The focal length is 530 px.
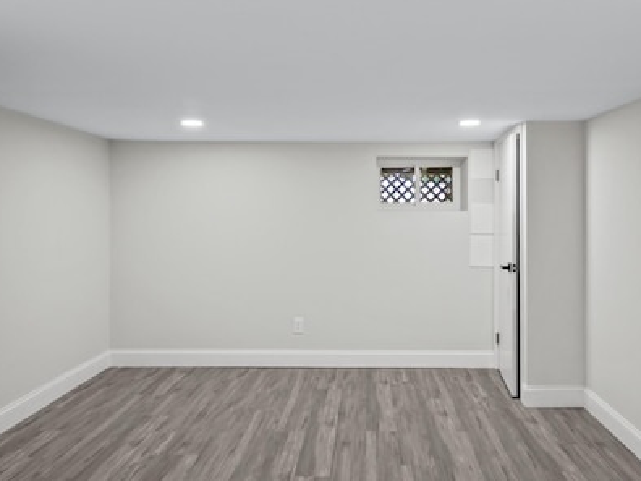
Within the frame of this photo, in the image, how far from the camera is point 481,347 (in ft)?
15.9

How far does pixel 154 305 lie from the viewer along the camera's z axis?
203 inches

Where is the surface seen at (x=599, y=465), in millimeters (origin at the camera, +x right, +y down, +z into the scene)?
(1607, 1294, 2876)

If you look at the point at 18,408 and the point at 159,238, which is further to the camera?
the point at 159,238

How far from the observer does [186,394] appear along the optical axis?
435cm

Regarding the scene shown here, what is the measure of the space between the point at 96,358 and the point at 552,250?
406cm

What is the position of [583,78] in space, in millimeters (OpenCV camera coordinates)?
(1361, -834, 2650)

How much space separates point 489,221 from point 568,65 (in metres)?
2.49

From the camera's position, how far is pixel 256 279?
16.7 feet

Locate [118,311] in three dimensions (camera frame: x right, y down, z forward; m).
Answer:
(-1.90, 0.69, 5.20)

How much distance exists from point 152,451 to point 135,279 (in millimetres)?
2229

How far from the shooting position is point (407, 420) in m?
3.64

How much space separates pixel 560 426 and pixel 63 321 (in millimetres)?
3891

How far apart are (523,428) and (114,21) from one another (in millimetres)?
3285

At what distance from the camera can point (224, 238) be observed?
5101mm

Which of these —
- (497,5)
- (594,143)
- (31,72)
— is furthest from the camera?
(594,143)

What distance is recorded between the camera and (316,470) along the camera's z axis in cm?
294

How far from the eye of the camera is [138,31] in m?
2.12

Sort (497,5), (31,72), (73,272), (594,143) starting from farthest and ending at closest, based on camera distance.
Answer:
(73,272) > (594,143) > (31,72) > (497,5)

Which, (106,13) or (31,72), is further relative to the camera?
(31,72)

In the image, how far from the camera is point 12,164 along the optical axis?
12.6ft

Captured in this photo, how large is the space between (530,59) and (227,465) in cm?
266

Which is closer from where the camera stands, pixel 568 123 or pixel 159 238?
pixel 568 123
